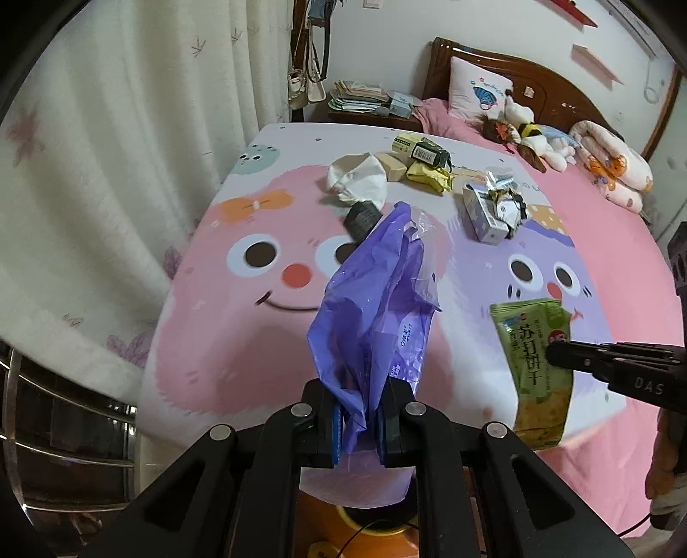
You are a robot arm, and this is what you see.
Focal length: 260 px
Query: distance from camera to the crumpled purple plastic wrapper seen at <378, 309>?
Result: about 9.1 cm
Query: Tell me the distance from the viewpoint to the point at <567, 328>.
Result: about 14.9 cm
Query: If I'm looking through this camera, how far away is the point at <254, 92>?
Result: about 57.2 cm
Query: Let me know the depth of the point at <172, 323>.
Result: about 24.4 cm
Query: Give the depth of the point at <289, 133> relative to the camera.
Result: about 49.6 cm
